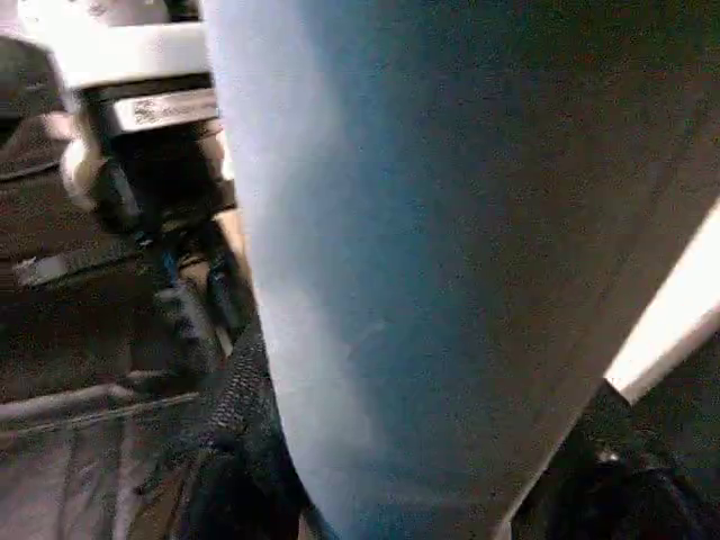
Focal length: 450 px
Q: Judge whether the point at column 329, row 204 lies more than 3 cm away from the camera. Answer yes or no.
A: Yes
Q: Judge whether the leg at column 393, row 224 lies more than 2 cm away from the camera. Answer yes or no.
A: Yes
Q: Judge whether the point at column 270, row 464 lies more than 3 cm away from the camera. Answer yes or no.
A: Yes
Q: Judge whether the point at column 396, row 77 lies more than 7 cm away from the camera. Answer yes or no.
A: No
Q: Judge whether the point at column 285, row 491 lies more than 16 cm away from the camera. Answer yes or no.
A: No
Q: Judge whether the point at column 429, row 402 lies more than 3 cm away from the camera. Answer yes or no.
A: Yes
